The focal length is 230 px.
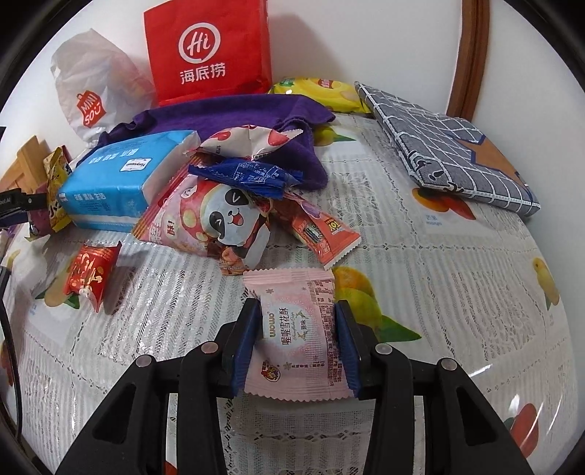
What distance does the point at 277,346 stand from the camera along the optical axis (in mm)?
97

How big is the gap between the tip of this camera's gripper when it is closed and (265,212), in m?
0.06

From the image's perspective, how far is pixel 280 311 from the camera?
10.6cm

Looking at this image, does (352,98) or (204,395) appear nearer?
(204,395)

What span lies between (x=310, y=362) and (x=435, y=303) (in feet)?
0.30

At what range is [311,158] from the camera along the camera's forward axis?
194 mm

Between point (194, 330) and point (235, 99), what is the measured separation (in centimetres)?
36.1

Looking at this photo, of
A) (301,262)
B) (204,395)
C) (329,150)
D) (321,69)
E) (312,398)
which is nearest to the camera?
(204,395)

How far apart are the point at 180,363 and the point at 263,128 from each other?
0.445 feet

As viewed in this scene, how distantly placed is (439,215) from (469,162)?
140 millimetres

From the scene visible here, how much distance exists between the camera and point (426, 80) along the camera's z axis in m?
0.36

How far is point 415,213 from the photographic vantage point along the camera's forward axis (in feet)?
0.58

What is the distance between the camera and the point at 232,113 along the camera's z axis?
322 millimetres

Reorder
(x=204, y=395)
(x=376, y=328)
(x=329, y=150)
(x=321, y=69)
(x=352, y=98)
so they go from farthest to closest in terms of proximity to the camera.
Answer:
(x=321, y=69)
(x=352, y=98)
(x=329, y=150)
(x=376, y=328)
(x=204, y=395)

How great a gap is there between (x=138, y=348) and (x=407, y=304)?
0.548 feet

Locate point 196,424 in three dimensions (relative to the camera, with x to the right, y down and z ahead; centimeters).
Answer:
(-2.6, 4.6, 4.1)

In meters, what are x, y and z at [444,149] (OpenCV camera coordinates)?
(0.195, -0.131, 0.232)

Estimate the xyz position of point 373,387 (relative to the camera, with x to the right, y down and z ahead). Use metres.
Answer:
(0.026, 0.046, 0.062)

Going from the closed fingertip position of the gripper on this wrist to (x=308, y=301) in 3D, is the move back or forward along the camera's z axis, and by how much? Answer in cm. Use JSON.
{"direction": "back", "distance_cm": 1.9}

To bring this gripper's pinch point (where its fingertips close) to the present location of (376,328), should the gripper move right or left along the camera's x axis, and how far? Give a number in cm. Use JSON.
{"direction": "right", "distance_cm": 4.4}

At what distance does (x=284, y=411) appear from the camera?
0.09 meters

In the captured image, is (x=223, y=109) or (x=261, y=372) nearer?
(x=261, y=372)

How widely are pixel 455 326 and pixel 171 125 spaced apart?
1.559 feet

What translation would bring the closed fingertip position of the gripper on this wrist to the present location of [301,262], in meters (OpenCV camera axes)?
(0.002, -0.027, 0.017)

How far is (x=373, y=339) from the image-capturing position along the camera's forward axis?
0.08 m

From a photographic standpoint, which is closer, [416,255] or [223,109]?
[416,255]

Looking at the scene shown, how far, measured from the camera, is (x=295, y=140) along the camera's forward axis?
18.8 cm
